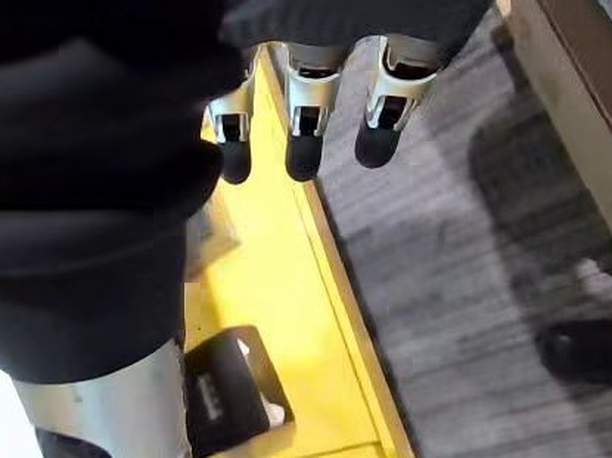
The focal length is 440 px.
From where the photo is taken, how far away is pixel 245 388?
1.387ft

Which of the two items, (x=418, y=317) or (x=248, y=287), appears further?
(x=418, y=317)

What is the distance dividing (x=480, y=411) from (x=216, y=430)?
34.1 cm

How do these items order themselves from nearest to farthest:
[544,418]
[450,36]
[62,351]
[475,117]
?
[62,351]
[450,36]
[544,418]
[475,117]

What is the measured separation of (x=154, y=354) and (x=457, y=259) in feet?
1.968

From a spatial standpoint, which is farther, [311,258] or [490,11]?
[490,11]

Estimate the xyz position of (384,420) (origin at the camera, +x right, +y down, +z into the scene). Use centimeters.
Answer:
(7.2, 17.7, 41.3)

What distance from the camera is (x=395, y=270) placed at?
0.650 metres

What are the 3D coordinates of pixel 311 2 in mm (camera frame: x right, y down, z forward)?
(0, -36, 76)

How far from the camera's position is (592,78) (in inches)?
16.98

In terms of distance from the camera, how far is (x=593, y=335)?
55.1cm

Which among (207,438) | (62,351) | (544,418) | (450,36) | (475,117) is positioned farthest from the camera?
(475,117)

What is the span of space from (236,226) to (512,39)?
1.400 feet

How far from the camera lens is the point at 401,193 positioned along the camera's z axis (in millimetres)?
668

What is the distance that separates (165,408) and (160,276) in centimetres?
2.5

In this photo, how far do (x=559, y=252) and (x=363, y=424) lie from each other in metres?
0.330

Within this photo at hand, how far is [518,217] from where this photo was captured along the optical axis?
60.6cm

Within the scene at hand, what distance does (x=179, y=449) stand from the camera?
0.075 meters

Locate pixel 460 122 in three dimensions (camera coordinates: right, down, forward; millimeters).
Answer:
(202, -138, 656)

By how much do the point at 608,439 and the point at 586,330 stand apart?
4.72 inches

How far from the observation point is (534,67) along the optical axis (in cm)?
57.5

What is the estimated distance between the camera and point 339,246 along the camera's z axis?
68.7 centimetres

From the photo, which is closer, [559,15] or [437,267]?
[559,15]
